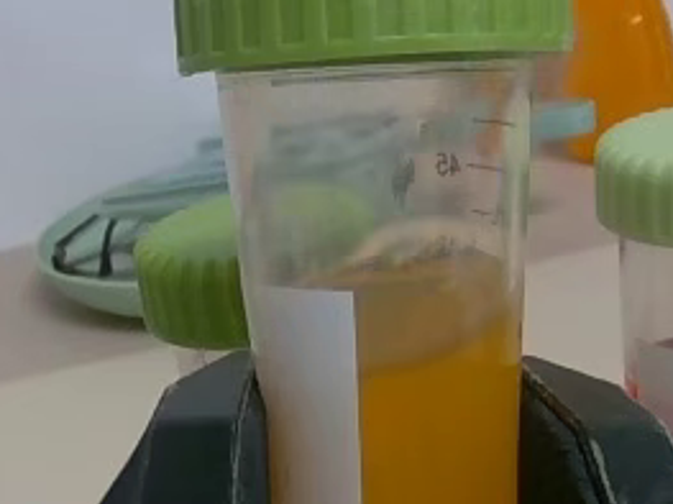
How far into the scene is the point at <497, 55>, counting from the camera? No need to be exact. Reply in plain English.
Somewhere near 0.08 m.
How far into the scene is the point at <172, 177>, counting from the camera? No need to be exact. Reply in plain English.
Somewhere near 0.52 m.
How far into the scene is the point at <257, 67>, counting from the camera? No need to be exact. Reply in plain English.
Somewhere near 0.08 m.
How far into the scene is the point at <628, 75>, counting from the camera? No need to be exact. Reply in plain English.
Somewhere near 0.53 m.
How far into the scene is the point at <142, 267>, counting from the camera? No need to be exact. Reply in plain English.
Somewhere near 0.14 m.
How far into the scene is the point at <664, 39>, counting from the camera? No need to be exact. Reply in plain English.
Somewhere near 0.53 m.
